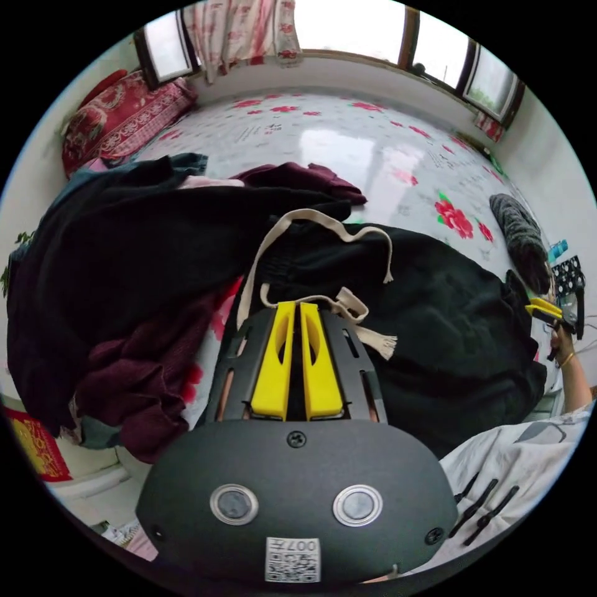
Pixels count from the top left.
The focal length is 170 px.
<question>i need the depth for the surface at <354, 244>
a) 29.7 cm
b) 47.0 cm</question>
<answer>a</answer>
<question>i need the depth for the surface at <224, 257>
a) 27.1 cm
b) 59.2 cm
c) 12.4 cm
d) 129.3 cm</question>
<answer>a</answer>
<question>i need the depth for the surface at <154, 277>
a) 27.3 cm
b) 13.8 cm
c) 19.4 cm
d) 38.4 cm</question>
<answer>c</answer>
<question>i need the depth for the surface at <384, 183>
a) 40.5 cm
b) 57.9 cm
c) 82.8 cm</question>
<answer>a</answer>
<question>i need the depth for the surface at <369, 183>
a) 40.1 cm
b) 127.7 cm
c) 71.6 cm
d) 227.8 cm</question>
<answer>a</answer>
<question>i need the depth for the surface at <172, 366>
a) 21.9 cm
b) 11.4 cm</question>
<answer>a</answer>
